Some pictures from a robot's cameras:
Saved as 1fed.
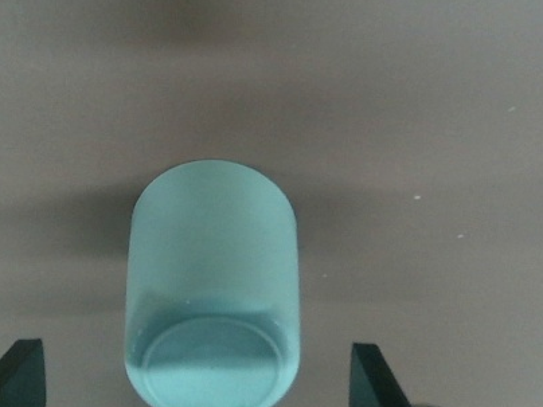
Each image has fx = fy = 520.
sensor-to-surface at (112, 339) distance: 26.4 cm
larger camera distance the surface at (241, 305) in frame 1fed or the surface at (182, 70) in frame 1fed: The surface at (182, 70) in frame 1fed
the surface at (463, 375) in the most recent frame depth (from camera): 30.0 cm
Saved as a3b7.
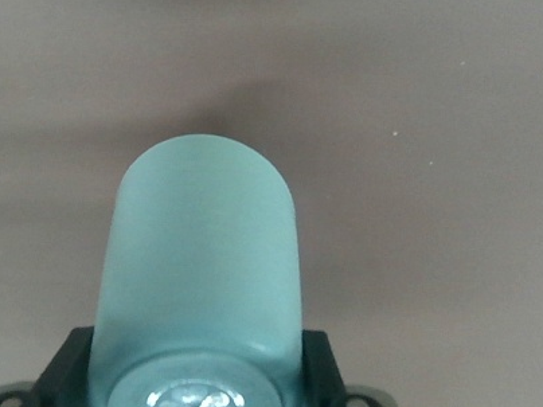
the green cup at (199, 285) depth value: 13.7 cm
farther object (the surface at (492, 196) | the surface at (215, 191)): The surface at (492, 196)
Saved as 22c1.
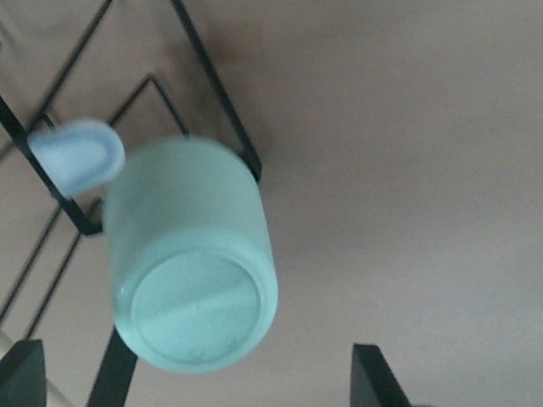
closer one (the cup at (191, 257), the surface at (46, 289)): The cup at (191, 257)
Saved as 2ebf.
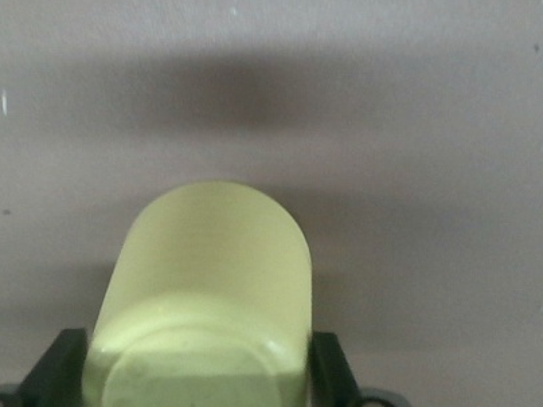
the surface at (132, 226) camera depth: 19.8 cm
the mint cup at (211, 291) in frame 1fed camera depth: 16.3 cm
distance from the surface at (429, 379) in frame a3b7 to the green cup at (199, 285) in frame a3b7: 34.2 cm
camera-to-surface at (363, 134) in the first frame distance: 22.6 cm
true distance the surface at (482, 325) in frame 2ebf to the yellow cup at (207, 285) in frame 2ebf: 13.5 cm
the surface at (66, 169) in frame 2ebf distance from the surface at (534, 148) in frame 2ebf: 17.6 cm
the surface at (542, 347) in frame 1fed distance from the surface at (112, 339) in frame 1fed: 22.9 cm
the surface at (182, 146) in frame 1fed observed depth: 22.0 cm
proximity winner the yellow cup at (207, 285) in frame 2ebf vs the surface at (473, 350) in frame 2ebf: The yellow cup at (207, 285) in frame 2ebf
